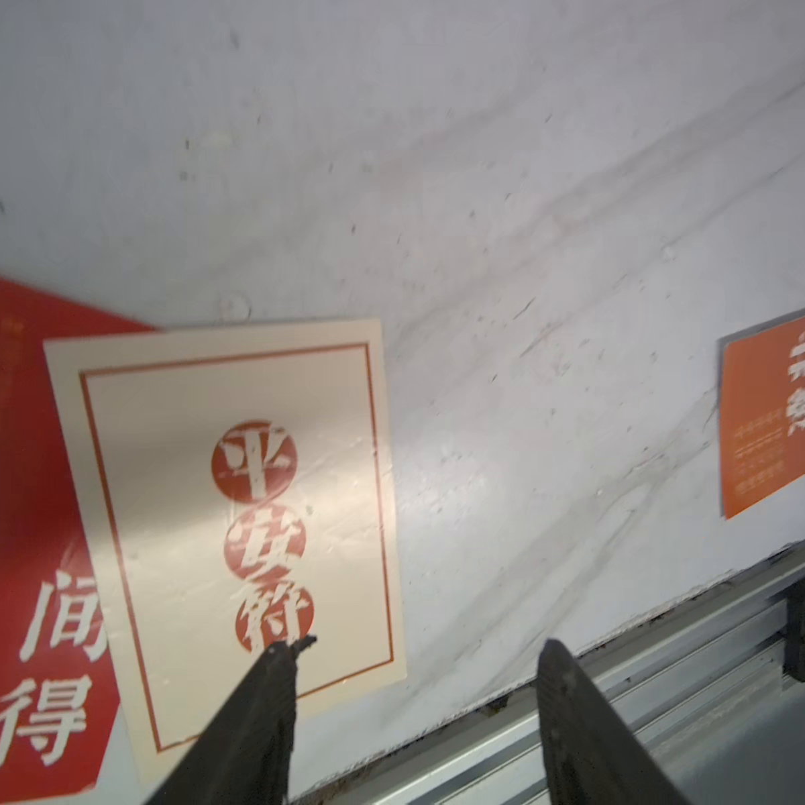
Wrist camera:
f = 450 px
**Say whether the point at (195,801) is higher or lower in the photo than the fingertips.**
Lower

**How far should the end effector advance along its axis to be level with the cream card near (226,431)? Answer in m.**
0.066 m

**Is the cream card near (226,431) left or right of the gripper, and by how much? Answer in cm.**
Left by 5.8 cm

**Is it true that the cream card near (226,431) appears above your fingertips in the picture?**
Yes

